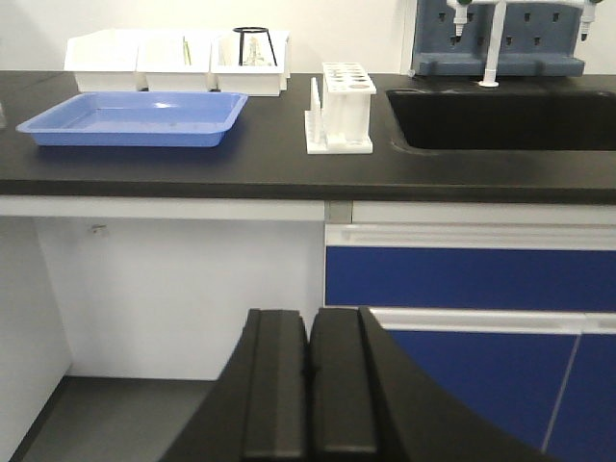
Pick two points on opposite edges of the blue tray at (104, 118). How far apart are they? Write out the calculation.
Actual size: about 33.0 cm
Edge pixels: (31, 118), (235, 118)
Size in the image = 235 - 31 = 204 px
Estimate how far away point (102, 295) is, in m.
1.191
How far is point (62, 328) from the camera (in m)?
1.238
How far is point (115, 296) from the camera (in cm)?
119.2
